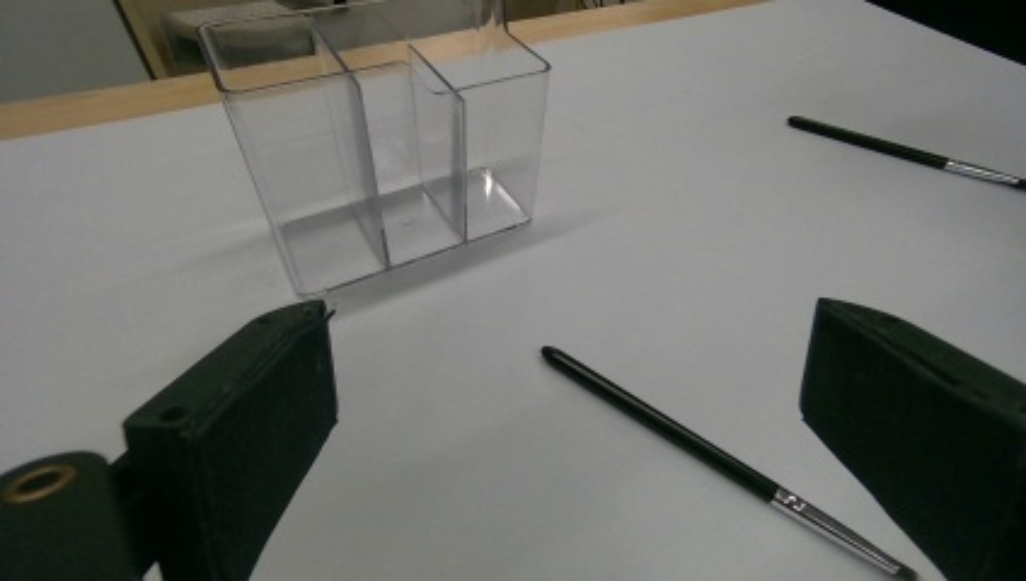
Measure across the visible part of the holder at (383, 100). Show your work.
True size ≈ 12.8 cm
Edges: (246, 164), (547, 63)
Size in pixels = √((547 - 246)² + (164 - 63)²) = 317 px
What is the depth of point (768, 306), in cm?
25.4
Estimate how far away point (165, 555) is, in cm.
6.1
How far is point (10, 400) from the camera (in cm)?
19.9
